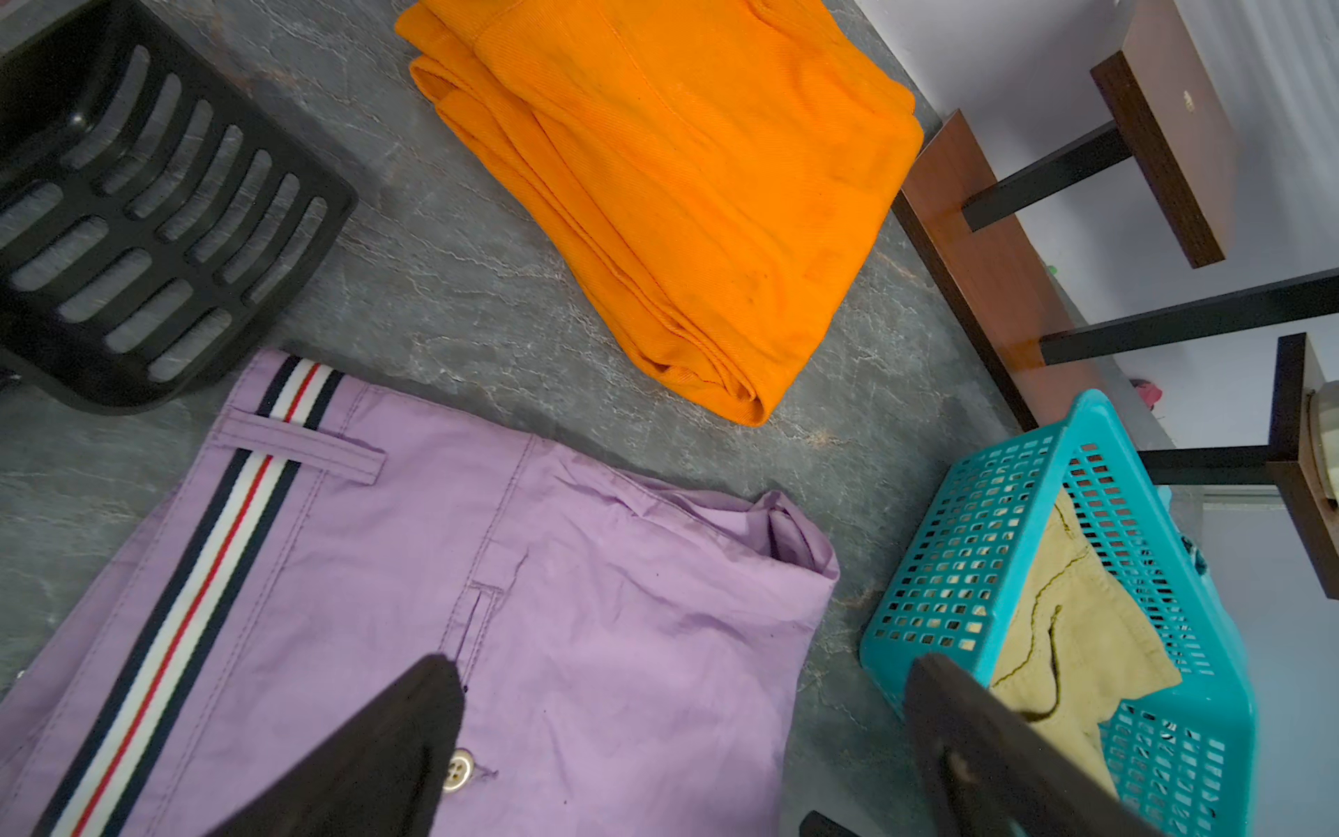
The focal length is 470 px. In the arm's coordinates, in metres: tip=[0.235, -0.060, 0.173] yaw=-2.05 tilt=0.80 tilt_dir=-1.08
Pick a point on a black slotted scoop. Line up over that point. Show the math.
Black slotted scoop: pixel (174, 216)
Where the gripper would land: (519, 576)
Error right in the image ≈ -0.138 m
Error up in the image ≈ 0.139 m
Image right, in the arm's axes = (cos(yaw), sin(yaw)) = (cos(-2.05), sin(-2.05)) = (-0.461, -0.887)
Image up, in the arm's axes = (-sin(yaw), cos(yaw)) = (0.887, -0.461)
Move = error right × image right + error up × image up = -0.138 × (-0.461, -0.887) + 0.139 × (0.887, -0.461) = (0.187, 0.058) m
Goal = tip + move = (0.235, -0.060) + (0.187, 0.058) = (0.422, -0.002) m
Length of the move = √(0.187² + 0.058²) = 0.196 m
Lined up before the move (within 0.02 m)? 0.196 ≥ 0.02, so no
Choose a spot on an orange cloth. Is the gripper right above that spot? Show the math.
Orange cloth: pixel (704, 144)
Where the gripper would land: (519, 576)
Error right in the image ≈ 0.095 m
Error up in the image ≈ 0.233 m
Image right, in the arm's axes = (cos(yaw), sin(yaw)) = (cos(-2.05), sin(-2.05)) = (-0.461, -0.887)
Image up, in the arm's axes = (-sin(yaw), cos(yaw)) = (0.887, -0.461)
Move = error right × image right + error up × image up = 0.095 × (-0.461, -0.887) + 0.233 × (0.887, -0.461) = (0.163, -0.192) m
Goal = tip + move = (0.235, -0.060) + (0.163, -0.192) = (0.398, -0.252) m
Length of the move = √(0.163² + (-0.192)²) = 0.252 m
Lined up (within 0.02 m)? 0.252 ≥ 0.02, so no
